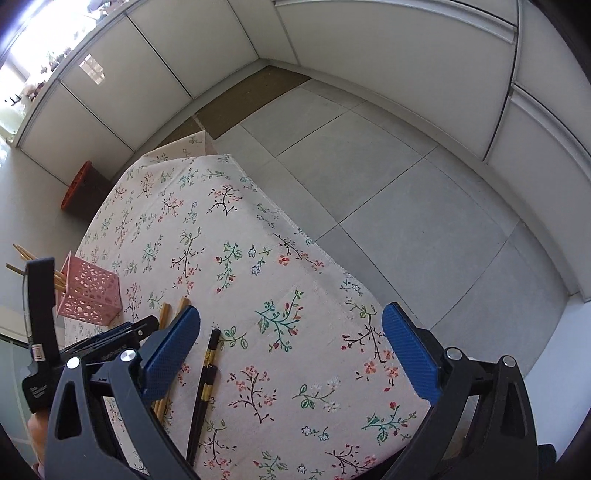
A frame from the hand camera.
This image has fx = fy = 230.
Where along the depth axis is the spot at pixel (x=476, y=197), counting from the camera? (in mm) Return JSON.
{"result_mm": 404}

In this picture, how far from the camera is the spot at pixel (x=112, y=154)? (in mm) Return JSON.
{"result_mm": 825}

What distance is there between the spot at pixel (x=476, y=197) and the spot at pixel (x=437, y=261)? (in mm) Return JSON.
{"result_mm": 206}

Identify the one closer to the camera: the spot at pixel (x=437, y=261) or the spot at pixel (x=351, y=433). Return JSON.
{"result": "spot at pixel (x=351, y=433)"}

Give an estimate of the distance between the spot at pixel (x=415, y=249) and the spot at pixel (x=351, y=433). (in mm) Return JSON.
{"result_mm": 383}

